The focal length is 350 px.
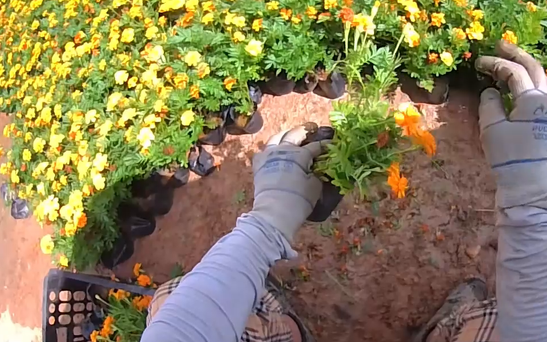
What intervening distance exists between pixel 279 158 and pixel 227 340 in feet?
0.69

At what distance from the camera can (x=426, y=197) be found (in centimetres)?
80.6

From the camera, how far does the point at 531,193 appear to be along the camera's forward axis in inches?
9.15

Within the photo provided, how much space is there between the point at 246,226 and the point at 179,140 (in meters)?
0.47

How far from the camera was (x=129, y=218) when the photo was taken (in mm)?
907

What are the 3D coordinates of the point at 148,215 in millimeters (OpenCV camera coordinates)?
(-348, 111, 922)

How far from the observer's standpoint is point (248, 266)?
0.36 metres

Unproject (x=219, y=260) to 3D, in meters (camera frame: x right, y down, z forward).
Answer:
(-0.058, 0.090, 0.353)

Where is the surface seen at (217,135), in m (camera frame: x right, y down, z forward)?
(-0.153, -0.097, 0.946)

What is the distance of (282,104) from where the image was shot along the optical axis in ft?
3.14

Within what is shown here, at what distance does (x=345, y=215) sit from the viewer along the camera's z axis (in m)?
0.83

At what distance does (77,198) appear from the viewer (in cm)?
71.0

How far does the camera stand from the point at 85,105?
2.767 feet

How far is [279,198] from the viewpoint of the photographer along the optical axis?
1.277ft

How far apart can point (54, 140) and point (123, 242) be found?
0.34 meters
